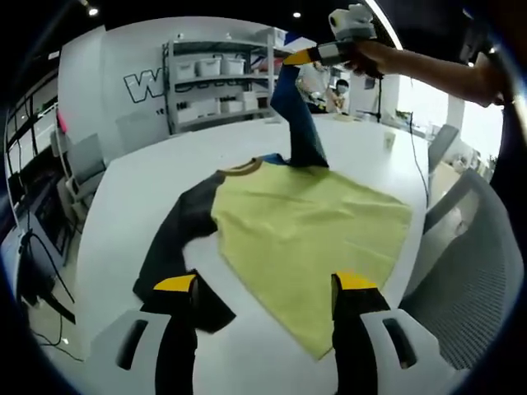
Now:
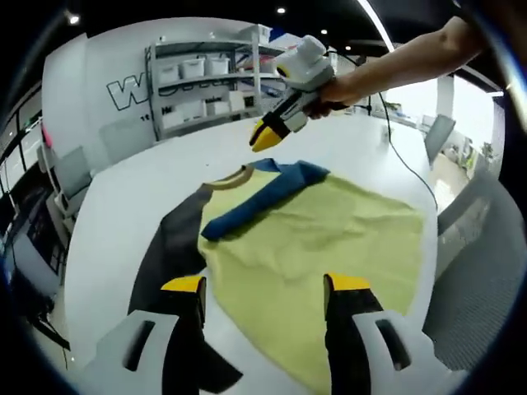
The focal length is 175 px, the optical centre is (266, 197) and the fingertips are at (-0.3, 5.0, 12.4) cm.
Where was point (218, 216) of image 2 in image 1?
[229, 195]
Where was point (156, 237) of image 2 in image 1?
[175, 207]
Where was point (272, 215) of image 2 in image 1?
[276, 197]
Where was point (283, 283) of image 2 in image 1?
[281, 246]
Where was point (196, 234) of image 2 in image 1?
[210, 207]
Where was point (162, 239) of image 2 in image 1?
[180, 209]
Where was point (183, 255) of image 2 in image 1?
[198, 221]
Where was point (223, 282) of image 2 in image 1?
[230, 242]
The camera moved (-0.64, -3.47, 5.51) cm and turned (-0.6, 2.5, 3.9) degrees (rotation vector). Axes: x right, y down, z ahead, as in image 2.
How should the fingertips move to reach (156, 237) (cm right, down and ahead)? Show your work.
Same point in image 1: (175, 207)
Lens distortion: too large to triangulate
Estimated depth ~ 24.3 cm
Right of the camera ~ -18.1 cm
Down from the camera ~ 6.6 cm
From the fingertips = (right, down, depth) - fingertips = (-18.1, 6.6, 24.3) - (-0.3, 5.0, 12.4) = (-17.8, 1.6, 11.9) cm
Is that point where the fingertips would close? no
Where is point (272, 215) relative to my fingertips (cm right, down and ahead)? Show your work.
Same point in image 1: (276, 197)
Lens distortion: small
Without the rotation = (276, 197) rotated by (0.6, -2.5, -3.9) degrees = (268, 195)
Disparity in y = 195 - 215 = -20 px
Pixels from centre = 195 - 197 = -2 px
Depth = (focal length * move down - pixels from centre * move ahead) / disparity = (175 * (-3.47) - (-2) * 5.51) / (-20) = (-607.25 - (-11.02)) / (-20) = -596.23 / (-20) = 29.8 cm
Right of the camera = (x - centre x) * depth / focal length = (272 - 266) * 29.8 / 175 = 1.0 cm
Down from the camera = (y - centre y) * depth / focal length = (215 - 197) * 29.8 / 175 = 3.1 cm
From the fingertips = (right, down, depth) - fingertips = (1.0, 3.1, 29.8) - (-0.3, 5.0, 12.4) = (1.3, -1.9, 17.4) cm
Is that point where the fingertips would close? no
